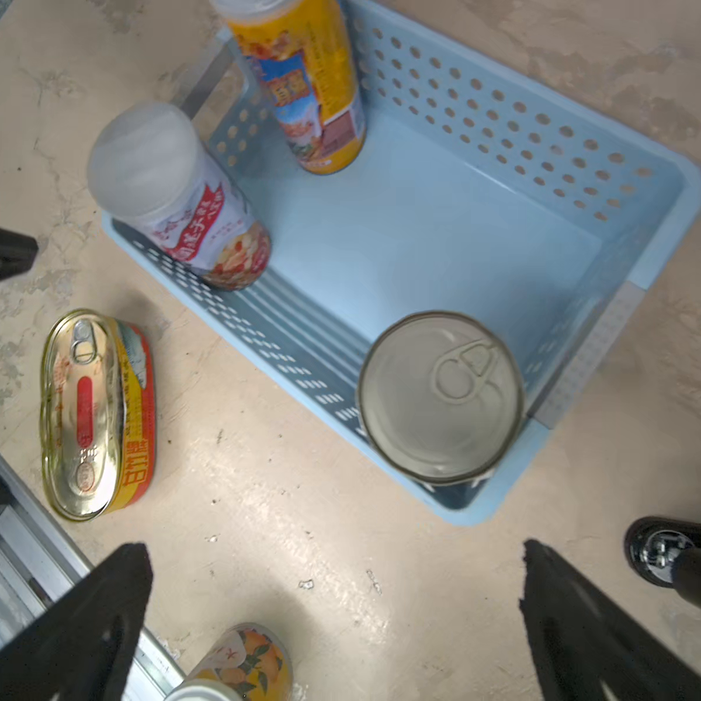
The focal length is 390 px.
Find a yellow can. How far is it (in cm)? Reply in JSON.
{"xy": [291, 35], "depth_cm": 21.0}
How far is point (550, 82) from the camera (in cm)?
30.5
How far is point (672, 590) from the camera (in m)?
0.246
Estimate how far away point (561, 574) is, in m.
0.081
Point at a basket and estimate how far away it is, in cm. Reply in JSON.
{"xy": [505, 210], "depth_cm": 29.7}
